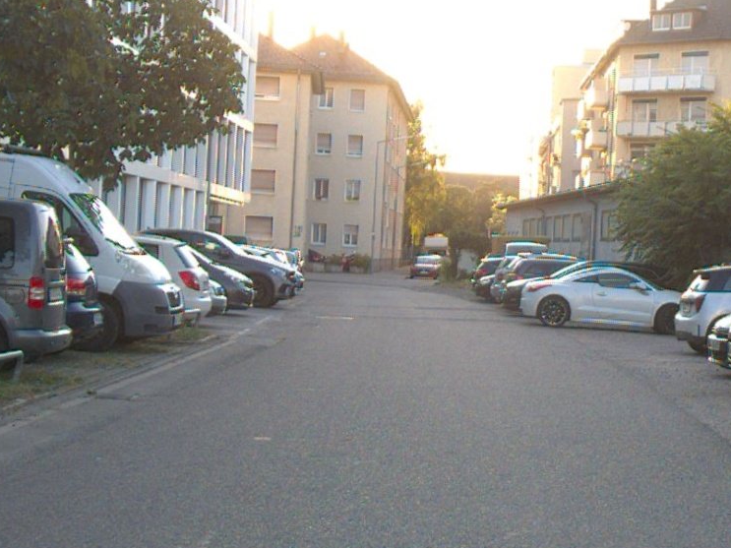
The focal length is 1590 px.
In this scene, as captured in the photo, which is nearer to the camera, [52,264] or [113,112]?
[52,264]

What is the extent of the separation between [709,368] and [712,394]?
14.8ft

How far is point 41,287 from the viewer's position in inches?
650

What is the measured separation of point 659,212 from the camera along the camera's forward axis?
126 feet

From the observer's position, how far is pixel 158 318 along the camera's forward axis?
2144cm

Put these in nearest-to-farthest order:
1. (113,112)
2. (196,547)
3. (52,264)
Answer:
(196,547)
(52,264)
(113,112)

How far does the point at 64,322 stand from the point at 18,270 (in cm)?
83

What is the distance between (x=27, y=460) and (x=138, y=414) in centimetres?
303

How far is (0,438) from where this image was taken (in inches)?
497

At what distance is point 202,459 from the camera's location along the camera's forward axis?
1159cm

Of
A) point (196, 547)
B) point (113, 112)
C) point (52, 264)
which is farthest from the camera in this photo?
point (113, 112)

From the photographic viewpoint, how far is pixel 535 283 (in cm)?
3543

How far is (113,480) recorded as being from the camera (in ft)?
34.6

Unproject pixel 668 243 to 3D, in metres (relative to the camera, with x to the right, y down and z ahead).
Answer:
(7.73, -0.73, 40.16)

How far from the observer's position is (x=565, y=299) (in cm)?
3515

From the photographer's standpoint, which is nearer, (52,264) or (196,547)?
(196,547)

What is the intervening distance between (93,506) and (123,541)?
113 centimetres

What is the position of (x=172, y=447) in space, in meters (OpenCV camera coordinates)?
(-1.46, 1.26, 12.32)

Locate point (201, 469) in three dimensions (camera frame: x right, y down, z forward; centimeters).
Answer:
(-113, 129, 1115)

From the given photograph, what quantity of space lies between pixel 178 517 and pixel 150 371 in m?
10.0

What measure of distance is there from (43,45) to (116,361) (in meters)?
5.94

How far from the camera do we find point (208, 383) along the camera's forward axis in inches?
708
